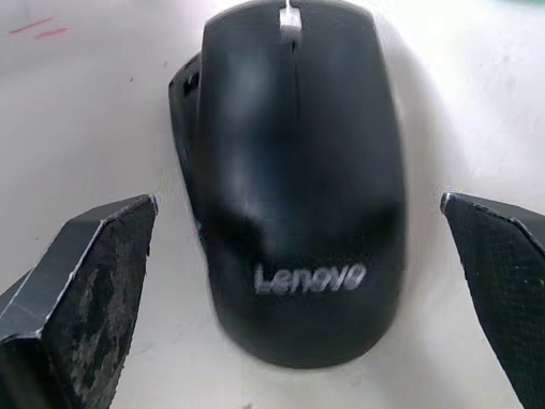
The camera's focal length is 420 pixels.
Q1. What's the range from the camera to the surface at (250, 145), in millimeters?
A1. Roughly 111mm.

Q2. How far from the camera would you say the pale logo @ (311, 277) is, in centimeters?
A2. Roughly 10.2cm.

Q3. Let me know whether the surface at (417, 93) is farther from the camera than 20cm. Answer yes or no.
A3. No.

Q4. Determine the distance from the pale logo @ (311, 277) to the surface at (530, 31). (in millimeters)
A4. Roughly 126mm.

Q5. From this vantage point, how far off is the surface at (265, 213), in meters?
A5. Roughly 0.103m.

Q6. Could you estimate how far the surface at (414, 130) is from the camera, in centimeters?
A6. Roughly 14.5cm.

